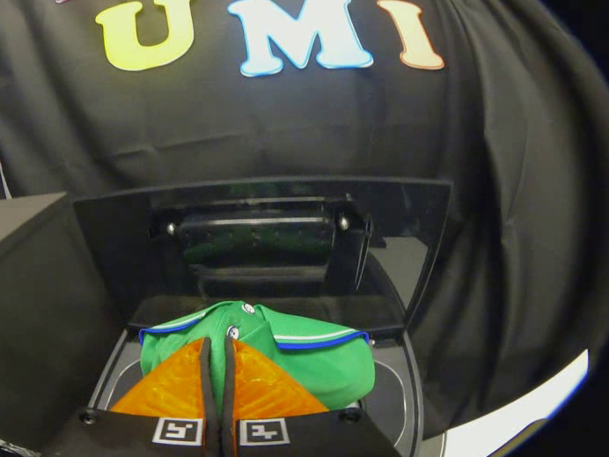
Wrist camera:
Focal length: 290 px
Operator: quick q: pixel <432, 111> farther from cam than pixel <395, 252>? Write 1 for yes and 0 for no.
Robot: 1
Operator: How much deeper does pixel <405, 111> sit in the image than pixel <226, 276> in mm?
Robot: 455 mm.
Operator: How do pixel <45, 60> and the washing machine at <402, 404> compare, which is closer to the camera?
Robot: The washing machine at <402, 404>.
Operator: distance from camera to pixel <79, 221> in mm?
Robot: 258 mm.
Operator: What is the direct line distance between pixel <58, 278> and pixel <405, 111> in mm?
Robot: 893 mm.
Operator: Are the camera and pixel <58, 278> less than 500 mm apart? Write 1 for yes and 0 for no.
Robot: 1
Operator: Straight-line distance, pixel <432, 111> to the washing machine at <402, 404> in mm?
Robot: 844 mm.
Operator: Now find how far pixel <226, 276> is from pixel <45, 60>. I need it in mm.
Robot: 1006 mm.
